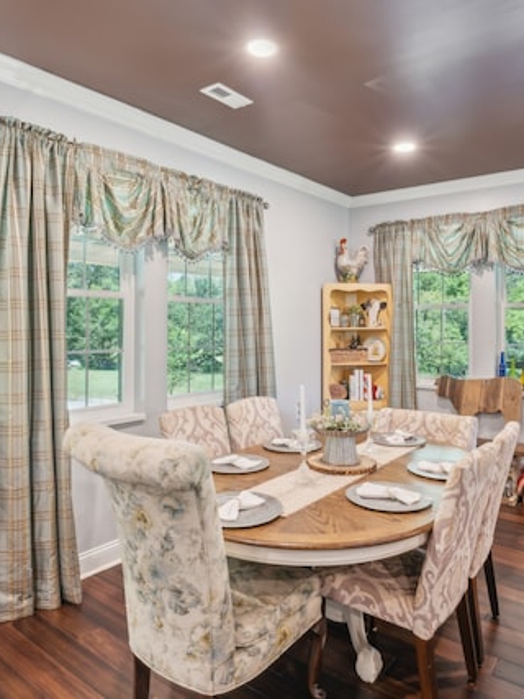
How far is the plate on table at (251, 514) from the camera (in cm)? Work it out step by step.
Edge pixels: (217, 510), (283, 510)
Physical size ~ 22.9 cm
Size in the image = 283 - 217 = 66 px
Focal length ~ 540 px
Distance = focal length * physical size / size in the image = 540 * 22.9 / 66 = 187.4 cm
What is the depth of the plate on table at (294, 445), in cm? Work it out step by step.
Edge pixels: (262, 444), (321, 446)
Physical size ~ 31.8 cm
Size in the image = sqrt((321 - 262)**2 + (446 - 444)**2) = 59 px
Distance = focal length * physical size / size in the image = 540 * 31.8 / 59 = 291.1 cm
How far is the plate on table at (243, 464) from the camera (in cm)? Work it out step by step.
Edge pixels: (210, 463), (270, 463)
Physical size ~ 27.8 cm
Size in the image = 270 - 210 = 60 px
Distance = focal length * physical size / size in the image = 540 * 27.8 / 60 = 250.2 cm
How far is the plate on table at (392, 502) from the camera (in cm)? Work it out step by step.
Edge pixels: (344, 494), (432, 502)
Physical size ~ 32.0 cm
Size in the image = sqrt((432 - 344)**2 + (502 - 494)**2) = 88 px
Distance = focal length * physical size / size in the image = 540 * 32.0 / 88 = 196.4 cm
